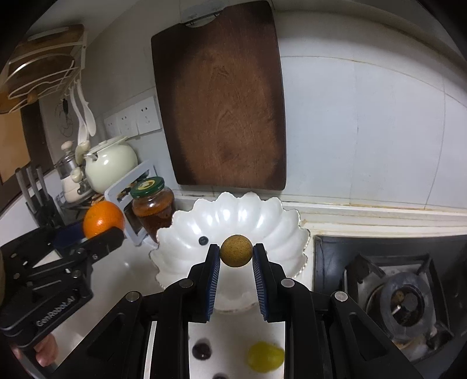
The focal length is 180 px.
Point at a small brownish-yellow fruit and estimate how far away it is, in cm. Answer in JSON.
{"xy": [237, 247], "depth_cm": 11.3}
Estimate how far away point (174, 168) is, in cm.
42.2
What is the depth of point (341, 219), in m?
0.369
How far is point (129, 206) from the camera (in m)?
0.372
